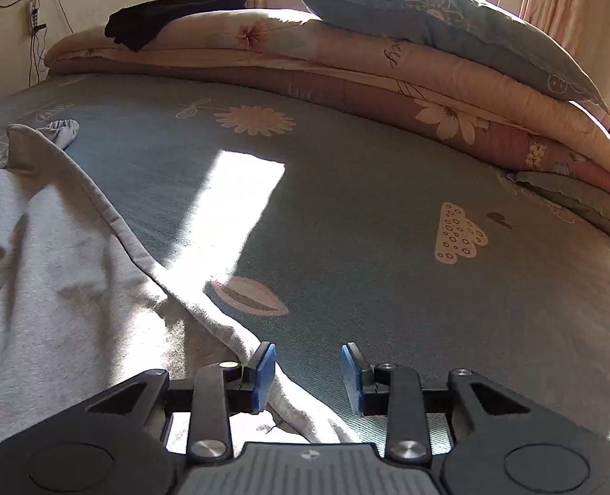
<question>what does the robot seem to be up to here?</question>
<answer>it looks like it's handling or tidying a piece of cloth on a bed, though it's hard to say exactly which.</answer>
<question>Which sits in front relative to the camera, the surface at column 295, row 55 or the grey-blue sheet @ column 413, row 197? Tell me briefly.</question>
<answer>the grey-blue sheet @ column 413, row 197</answer>
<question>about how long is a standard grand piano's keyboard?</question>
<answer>a standard 88-key piano keyboard is roughly 1.2 metres long.</answer>
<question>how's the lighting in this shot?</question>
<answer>bright sun patches, otherwise shadowy</answer>
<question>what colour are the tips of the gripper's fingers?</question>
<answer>the fingertips are blue.</answer>
